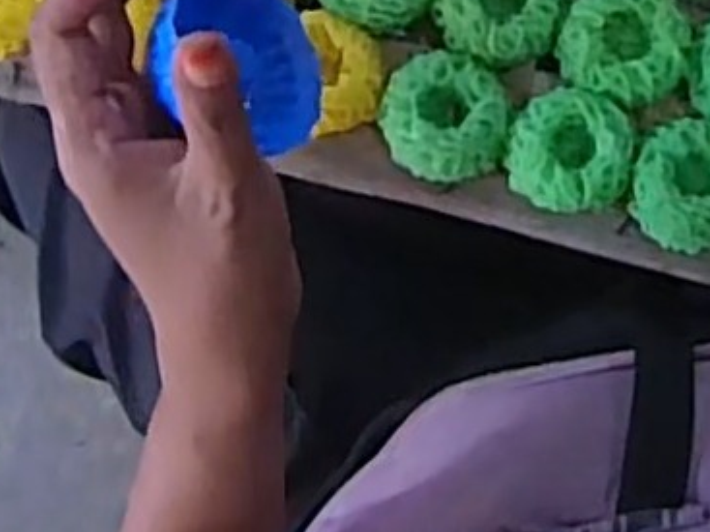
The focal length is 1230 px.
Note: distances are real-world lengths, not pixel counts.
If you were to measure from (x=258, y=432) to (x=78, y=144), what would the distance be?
0.109m

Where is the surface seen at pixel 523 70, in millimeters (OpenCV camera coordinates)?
(72, -83, 516)

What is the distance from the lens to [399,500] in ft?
1.623

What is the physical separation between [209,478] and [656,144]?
220 millimetres

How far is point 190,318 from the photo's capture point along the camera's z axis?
0.379 metres

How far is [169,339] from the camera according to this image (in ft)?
1.268

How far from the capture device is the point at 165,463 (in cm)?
40.2

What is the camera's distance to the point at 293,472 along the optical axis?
0.578 m

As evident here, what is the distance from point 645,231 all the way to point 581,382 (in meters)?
0.067

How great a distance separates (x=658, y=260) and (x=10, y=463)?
1.615ft

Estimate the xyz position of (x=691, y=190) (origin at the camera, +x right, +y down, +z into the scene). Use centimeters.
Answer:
(13.7, -3.1, 49.2)

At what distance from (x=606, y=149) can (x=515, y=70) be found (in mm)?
58

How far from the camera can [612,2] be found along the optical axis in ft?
1.590

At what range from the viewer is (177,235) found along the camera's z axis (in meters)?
0.367

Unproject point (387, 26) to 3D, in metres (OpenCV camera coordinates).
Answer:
(0.014, -0.098, 0.501)

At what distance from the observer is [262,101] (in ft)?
1.315

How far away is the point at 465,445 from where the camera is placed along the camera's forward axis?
19.56 inches
